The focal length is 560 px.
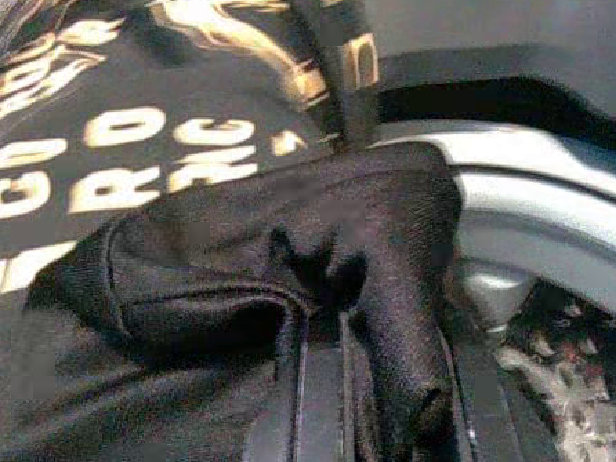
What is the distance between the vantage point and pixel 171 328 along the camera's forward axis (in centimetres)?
10.4

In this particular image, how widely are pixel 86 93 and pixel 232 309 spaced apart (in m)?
0.120

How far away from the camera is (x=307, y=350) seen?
0.085 meters

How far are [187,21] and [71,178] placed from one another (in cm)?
9.2

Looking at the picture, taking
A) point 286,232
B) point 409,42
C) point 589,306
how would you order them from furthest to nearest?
point 589,306
point 409,42
point 286,232

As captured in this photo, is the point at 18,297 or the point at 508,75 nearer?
the point at 18,297

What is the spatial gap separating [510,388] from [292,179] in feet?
0.193

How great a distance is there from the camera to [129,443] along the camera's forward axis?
0.102 metres

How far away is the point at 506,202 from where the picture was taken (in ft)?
1.272

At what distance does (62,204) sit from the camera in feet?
0.504

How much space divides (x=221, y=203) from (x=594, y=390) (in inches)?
17.29

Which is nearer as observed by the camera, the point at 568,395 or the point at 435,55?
the point at 435,55

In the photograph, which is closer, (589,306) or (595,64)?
(595,64)

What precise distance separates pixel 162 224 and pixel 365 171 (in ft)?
0.142

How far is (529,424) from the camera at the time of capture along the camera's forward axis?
0.072 m

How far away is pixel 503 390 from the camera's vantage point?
75 mm

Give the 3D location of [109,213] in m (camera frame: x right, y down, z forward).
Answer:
(-0.053, -0.005, 0.150)

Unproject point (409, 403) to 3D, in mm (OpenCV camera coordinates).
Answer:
(14, 23, 74)

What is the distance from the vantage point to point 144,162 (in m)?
0.161

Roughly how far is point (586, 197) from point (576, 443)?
9.25 inches

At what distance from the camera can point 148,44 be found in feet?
0.676

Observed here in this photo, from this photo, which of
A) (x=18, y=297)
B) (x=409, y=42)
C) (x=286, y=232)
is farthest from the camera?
(x=409, y=42)

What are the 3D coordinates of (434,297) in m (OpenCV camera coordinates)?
(0.020, 0.010, 0.086)
